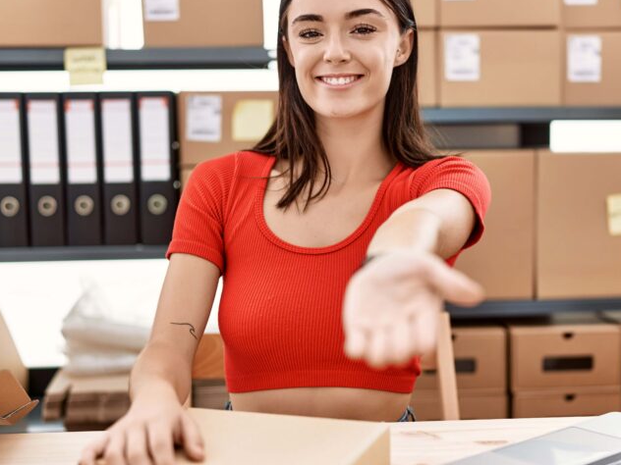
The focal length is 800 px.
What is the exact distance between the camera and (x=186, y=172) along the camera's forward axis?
1888mm

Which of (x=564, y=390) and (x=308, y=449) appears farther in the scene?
(x=564, y=390)

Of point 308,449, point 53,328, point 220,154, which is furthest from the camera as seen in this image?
point 53,328

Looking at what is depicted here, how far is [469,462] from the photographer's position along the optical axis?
813 millimetres

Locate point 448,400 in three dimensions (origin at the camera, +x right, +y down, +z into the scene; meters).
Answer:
(0.25, 0.31, 1.43)

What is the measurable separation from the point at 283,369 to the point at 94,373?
921mm

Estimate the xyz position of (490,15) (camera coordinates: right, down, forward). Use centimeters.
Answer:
(44, -53, 191)

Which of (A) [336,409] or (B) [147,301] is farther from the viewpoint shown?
(B) [147,301]

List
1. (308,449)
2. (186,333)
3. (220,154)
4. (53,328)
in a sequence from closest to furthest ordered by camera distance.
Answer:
1. (308,449)
2. (186,333)
3. (220,154)
4. (53,328)

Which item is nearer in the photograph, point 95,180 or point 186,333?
point 186,333

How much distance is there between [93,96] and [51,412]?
734mm

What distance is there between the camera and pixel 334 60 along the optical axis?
120cm

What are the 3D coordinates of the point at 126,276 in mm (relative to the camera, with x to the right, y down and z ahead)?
(-525, 126, 2316)

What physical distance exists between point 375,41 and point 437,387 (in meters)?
1.01

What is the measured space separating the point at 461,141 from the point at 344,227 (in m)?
0.92

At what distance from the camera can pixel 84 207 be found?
6.26ft

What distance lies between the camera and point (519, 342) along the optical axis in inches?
76.0

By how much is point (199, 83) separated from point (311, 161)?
3.50 ft

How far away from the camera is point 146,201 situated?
75.1 inches

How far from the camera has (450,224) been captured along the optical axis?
101cm

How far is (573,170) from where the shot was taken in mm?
1911

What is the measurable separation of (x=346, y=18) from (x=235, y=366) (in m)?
0.56

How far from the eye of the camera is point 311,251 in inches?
47.7
